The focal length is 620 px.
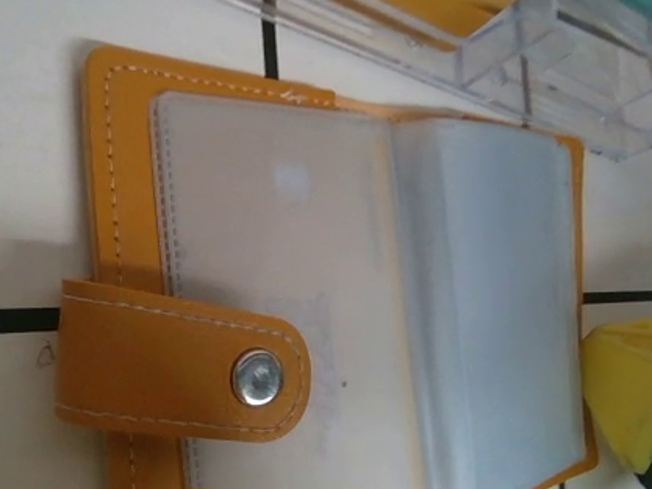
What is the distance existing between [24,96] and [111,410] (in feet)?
0.183

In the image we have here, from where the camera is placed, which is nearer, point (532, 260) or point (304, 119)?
point (304, 119)

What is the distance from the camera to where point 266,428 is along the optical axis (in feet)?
0.326

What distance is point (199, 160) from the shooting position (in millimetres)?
115

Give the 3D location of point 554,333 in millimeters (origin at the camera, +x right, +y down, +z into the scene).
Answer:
(63, 25, 178)

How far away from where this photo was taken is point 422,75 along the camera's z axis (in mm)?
171

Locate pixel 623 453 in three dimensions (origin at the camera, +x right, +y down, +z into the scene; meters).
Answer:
(0.082, 0.058, 0.174)

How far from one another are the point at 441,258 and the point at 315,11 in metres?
0.065

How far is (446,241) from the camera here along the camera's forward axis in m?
0.151

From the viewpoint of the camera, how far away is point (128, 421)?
8.8 cm

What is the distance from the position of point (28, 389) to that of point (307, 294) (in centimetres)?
5.5

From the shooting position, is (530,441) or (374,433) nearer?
(374,433)

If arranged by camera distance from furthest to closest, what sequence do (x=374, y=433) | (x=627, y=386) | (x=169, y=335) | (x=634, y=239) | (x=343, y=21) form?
1. (x=634, y=239)
2. (x=627, y=386)
3. (x=343, y=21)
4. (x=374, y=433)
5. (x=169, y=335)

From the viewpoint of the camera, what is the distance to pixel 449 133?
6.16 inches

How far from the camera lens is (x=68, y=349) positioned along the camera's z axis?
0.087 metres

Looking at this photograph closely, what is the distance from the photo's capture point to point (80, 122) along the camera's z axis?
108 mm

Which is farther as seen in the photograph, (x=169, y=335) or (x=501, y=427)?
(x=501, y=427)

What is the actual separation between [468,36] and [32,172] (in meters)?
0.117

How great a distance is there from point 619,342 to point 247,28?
13.3 centimetres

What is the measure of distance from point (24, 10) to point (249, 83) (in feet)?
0.144

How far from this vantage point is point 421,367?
142 millimetres

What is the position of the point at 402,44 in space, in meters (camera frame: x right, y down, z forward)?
(0.019, -0.051, 0.166)

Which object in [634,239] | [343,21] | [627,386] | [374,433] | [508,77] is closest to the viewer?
[374,433]
